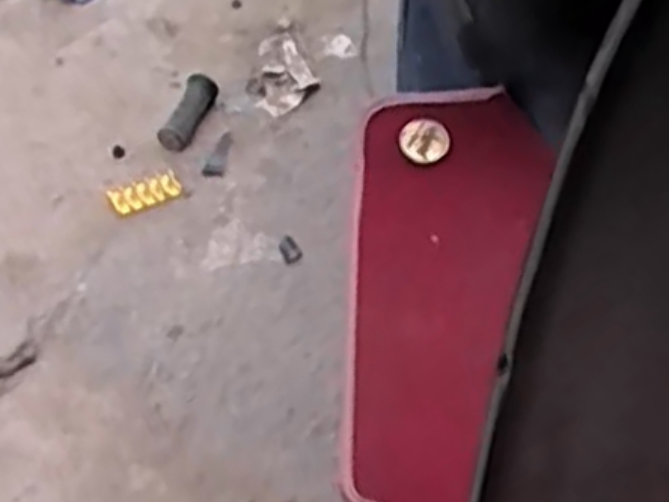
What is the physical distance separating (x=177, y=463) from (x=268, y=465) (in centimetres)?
9.1

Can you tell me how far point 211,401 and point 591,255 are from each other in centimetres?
85.0

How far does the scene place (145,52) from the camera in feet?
4.889

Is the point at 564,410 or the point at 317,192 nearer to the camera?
the point at 564,410

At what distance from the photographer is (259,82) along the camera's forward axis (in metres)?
1.435

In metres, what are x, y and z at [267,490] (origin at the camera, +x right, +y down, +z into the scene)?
(-0.065, 0.232, 1.002)

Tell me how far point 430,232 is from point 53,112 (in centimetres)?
72.2

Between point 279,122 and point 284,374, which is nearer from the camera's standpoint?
point 284,374

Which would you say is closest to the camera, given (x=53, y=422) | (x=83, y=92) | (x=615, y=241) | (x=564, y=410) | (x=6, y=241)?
(x=615, y=241)

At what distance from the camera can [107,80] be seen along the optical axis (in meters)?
1.339

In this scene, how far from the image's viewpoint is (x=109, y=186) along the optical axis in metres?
1.311

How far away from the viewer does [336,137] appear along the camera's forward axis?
52.16 inches

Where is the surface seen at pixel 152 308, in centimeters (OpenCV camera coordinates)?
(-20.3, 6.4, 116.3)

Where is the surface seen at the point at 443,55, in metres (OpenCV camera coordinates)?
(0.097, -0.174, 0.906)

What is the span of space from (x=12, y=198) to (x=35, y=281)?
0.151m

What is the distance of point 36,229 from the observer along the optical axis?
1.232 metres

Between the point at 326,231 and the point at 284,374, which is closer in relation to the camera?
the point at 284,374

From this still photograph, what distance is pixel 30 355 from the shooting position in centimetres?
111.8

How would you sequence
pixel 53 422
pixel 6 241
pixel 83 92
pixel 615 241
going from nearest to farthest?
pixel 615 241 < pixel 53 422 < pixel 6 241 < pixel 83 92

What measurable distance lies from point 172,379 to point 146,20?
0.640m

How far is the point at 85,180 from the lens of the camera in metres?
1.314

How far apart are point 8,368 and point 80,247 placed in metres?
0.184

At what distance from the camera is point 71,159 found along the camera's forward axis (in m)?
1.305
